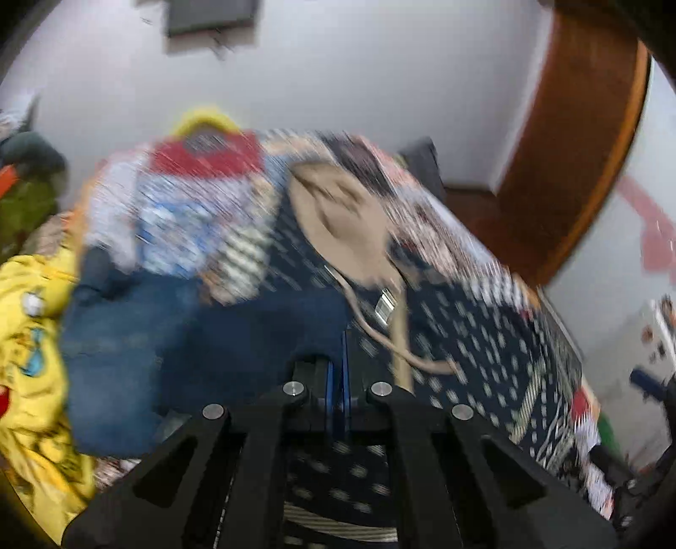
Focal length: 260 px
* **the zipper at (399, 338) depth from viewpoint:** 23.6 centimetres
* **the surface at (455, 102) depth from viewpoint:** 115.8 centimetres
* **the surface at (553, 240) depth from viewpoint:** 131.0 centimetres
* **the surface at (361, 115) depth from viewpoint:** 112.1 centimetres
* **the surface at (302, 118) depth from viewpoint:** 105.1 centimetres
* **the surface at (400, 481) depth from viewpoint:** 4.8 centimetres
